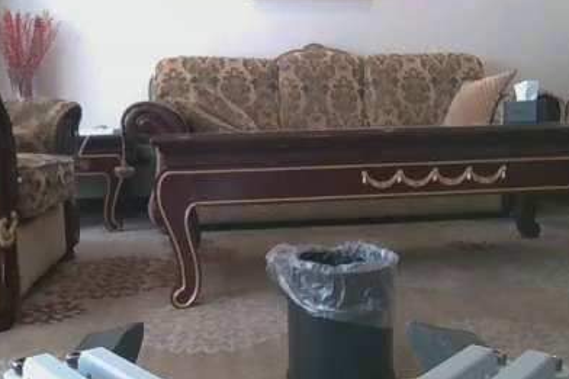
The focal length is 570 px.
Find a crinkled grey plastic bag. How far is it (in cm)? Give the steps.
Pixel: (344, 282)
Endpoints: (270, 274), (393, 286)
Size in the image = √((393 − 270)² + (286 − 274)²) = 124 px
Actual size ≈ 24.3 cm
Depth = focal length × actual size / size in the image = 570 × 24.3 / 124 = 111.7 cm
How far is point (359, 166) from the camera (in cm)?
171.6
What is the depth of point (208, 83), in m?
3.427
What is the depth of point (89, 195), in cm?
358.7
